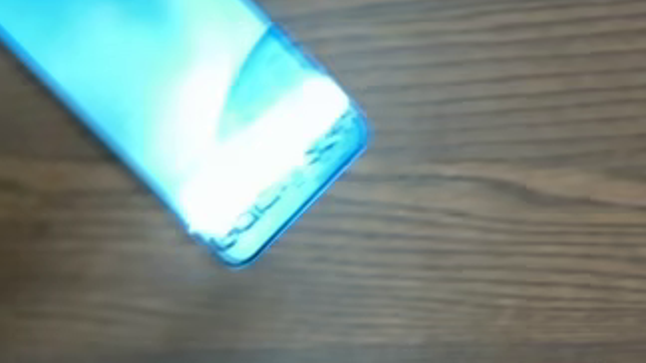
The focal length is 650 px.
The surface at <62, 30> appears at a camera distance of 21.9 centimetres.
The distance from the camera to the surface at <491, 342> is 27.0 centimetres.
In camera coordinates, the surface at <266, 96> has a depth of 23.5 centimetres.
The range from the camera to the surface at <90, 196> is 23.0 centimetres.
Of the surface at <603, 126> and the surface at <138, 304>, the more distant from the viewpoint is the surface at <603, 126>.
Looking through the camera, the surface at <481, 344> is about 26.9 centimetres away.
